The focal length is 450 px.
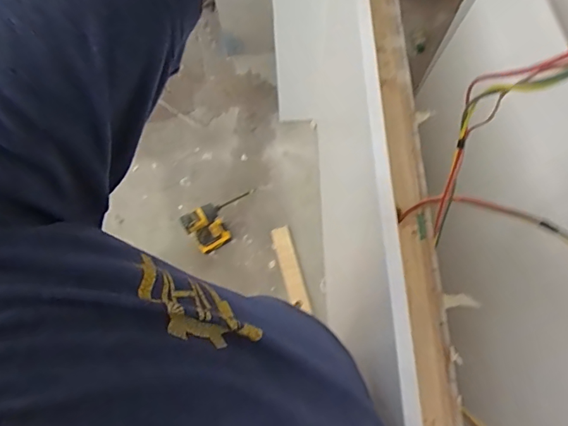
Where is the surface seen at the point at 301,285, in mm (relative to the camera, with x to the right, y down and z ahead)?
(58, 242, 1519)

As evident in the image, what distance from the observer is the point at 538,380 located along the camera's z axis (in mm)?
715

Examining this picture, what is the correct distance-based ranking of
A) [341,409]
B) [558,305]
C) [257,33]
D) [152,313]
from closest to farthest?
[152,313] → [341,409] → [558,305] → [257,33]

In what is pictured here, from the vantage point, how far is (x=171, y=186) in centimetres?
169.9

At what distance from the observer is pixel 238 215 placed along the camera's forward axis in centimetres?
167.5

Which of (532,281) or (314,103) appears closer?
(532,281)

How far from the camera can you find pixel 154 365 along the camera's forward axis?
21.3 centimetres

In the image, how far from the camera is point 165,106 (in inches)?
70.30

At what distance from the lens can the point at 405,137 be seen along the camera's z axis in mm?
725

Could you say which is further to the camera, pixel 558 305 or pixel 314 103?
pixel 314 103

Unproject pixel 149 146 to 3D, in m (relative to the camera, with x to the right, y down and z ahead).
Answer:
(-0.519, -0.258, 1.756)

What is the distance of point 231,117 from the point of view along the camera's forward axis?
5.904 feet

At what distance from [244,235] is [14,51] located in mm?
1494

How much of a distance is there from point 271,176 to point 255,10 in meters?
0.684

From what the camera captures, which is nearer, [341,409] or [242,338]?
[242,338]

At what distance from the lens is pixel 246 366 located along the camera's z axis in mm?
272

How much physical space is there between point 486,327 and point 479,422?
16.3cm

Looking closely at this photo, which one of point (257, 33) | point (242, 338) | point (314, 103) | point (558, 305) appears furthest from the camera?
point (257, 33)

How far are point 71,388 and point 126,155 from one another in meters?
0.131

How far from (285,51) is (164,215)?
2.373ft

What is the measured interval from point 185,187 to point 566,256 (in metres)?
1.285

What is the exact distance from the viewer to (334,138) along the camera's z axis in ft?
5.549

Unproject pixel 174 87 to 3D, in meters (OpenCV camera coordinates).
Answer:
(-0.480, -0.553, 2.003)
